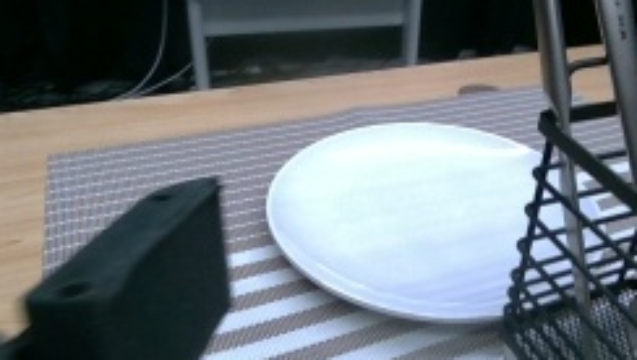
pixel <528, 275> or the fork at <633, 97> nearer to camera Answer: fork at <633, 97>
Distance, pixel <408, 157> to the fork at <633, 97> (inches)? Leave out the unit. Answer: 9.2
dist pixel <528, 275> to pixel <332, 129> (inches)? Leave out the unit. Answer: 8.2
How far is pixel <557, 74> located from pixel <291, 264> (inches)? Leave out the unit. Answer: 7.4
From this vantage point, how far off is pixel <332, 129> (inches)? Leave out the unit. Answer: 18.0
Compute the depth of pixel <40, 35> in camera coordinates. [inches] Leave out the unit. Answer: 74.5
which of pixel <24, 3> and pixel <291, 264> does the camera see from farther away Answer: pixel <24, 3>
